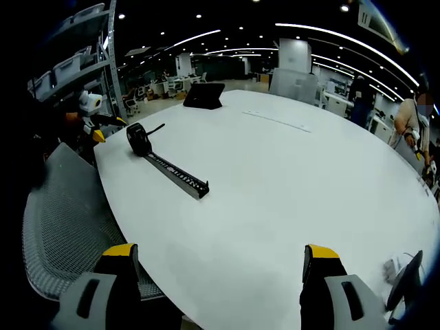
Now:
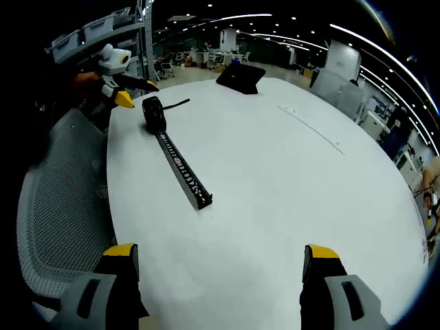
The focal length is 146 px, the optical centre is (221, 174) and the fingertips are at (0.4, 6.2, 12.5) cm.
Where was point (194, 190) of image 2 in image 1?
[191, 184]
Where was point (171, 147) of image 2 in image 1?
[161, 161]
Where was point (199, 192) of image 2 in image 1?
[196, 184]
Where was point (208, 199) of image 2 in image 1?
[205, 187]
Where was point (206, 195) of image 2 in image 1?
[203, 185]
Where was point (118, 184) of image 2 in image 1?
[118, 200]
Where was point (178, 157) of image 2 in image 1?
[170, 166]
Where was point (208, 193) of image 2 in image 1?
[204, 182]
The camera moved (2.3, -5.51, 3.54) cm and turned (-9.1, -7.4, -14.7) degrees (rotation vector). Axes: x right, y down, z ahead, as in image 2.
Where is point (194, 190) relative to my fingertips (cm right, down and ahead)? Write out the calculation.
In image 1: (191, 184)
Lens distortion: small
Corrected for the turn = (191, 184) rotated by (9.1, 7.4, 14.7) degrees = (211, 156)
Parallax in y = 156 − 190 = -34 px
Pixels from centre = 156 − 174 = -18 px
Depth = (focal length × move down − pixels from centre × move ahead) ÷ parallax = (146 × (-5.51) − (-18) × 3.54) ÷ (-34) = (-804.46 − (-63.72)) ÷ (-34) = -740.74 ÷ (-34) = 21.8 cm
Right of the camera ≈ -4.2 cm
Down from the camera ≈ 2.5 cm
From the fingertips = (right, down, depth) − fingertips = (-4.2, 2.5, 21.8) − (0.4, 6.2, 12.5) = (-4.6, -3.7, 9.3) cm
Would the fingertips close on that exact spot? no
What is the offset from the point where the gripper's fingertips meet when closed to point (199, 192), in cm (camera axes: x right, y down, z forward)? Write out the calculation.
In image 1: (196, 184)
Lens distortion: small
Corrected for the turn = (196, 184) rotated by (9.1, 7.4, 14.7) degrees = (216, 157)
Parallax in y = 157 − 192 = -35 px
Pixels from centre = 157 − 174 = -17 px
Depth = (focal length × move down − pixels from centre × move ahead) ÷ parallax = (146 × (-5.51) − (-17) × 3.54) ÷ (-35) = (-804.46 − (-60.18)) ÷ (-35) = -744.28 ÷ (-35) = 21.3 cm
Right of the camera = (x − centre x) × depth ÷ focal length = (199 − 221) × 21.3 ÷ 146 = -3.2 cm
Down from the camera = (y − centre y) × depth ÷ focal length = (192 − 174) × 21.3 ÷ 146 = 2.6 cm
From the fingertips = (right, down, depth) − fingertips = (-3.2, 2.6, 21.3) − (0.4, 6.2, 12.5) = (-3.6, -3.6, 8.8) cm
Would the fingertips close on that exact spot? no
